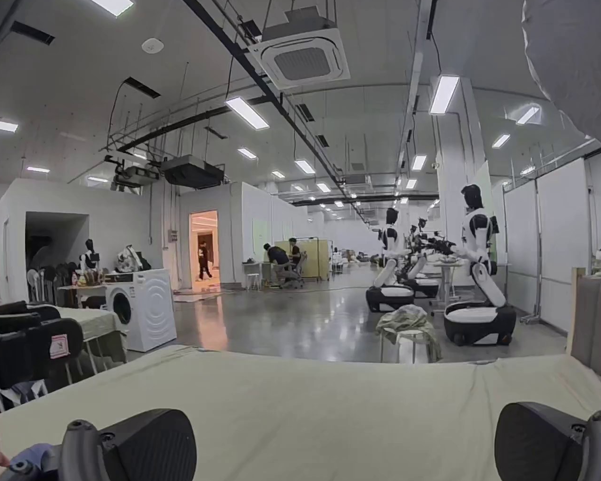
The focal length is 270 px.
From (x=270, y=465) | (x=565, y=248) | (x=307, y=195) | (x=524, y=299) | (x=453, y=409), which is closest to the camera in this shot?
(x=270, y=465)

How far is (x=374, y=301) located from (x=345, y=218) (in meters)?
3.11

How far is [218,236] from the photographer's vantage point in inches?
258.22

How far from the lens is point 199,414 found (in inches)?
24.96

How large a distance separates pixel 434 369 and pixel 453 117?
518.8 centimetres

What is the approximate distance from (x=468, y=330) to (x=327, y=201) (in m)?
4.88

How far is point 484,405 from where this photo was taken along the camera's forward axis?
1.710 feet

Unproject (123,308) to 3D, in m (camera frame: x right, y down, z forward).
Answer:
(-1.877, 0.622, 2.389)

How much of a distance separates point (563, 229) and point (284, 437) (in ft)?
9.99

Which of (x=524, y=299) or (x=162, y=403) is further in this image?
(x=524, y=299)

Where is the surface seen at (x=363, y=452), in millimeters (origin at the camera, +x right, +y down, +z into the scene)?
(124, 459, 449)

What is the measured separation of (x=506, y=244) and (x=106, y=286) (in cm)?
512.5

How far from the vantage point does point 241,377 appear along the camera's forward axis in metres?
0.89

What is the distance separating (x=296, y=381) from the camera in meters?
0.85

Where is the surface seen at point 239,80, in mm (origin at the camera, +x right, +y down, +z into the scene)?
(-1113, -2739, 4078)

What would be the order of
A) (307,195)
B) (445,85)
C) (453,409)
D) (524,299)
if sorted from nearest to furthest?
(453,409) → (524,299) → (445,85) → (307,195)

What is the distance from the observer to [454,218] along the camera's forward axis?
4265 mm

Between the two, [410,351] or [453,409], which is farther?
[410,351]

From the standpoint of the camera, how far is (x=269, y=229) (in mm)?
6887

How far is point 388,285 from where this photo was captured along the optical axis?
145.79 inches

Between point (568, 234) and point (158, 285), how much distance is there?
4.29 meters

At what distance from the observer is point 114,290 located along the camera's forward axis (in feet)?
7.93

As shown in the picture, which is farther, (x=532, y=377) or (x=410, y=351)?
(x=410, y=351)
